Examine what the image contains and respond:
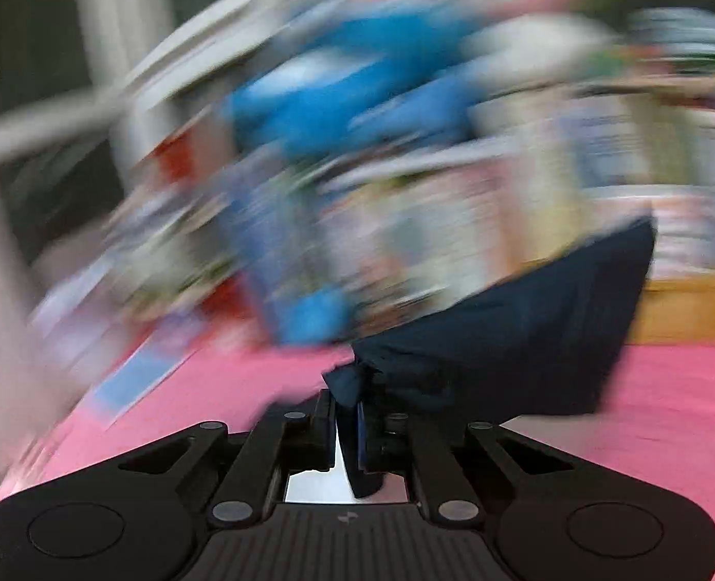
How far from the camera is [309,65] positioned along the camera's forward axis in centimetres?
41.1

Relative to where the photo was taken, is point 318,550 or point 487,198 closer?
point 318,550

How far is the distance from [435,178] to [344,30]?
206 mm

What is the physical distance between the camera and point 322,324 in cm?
48.4

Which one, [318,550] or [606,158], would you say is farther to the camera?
[606,158]

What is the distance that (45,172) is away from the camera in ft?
1.776

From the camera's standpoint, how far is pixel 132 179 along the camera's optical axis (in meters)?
0.736

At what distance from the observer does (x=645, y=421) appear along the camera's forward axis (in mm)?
268

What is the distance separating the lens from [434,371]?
0.447ft

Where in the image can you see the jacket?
[519, 344]

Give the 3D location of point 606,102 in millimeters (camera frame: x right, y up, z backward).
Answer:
(286, 218, -336)

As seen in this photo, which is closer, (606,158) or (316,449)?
(316,449)

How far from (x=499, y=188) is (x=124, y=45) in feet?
2.756

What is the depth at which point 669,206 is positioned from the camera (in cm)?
29.9

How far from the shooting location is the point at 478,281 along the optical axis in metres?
0.459

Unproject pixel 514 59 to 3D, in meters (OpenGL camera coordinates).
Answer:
(0.180, 0.265, -0.358)

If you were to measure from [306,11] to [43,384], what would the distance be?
2.327ft

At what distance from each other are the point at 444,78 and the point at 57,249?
2.310 ft
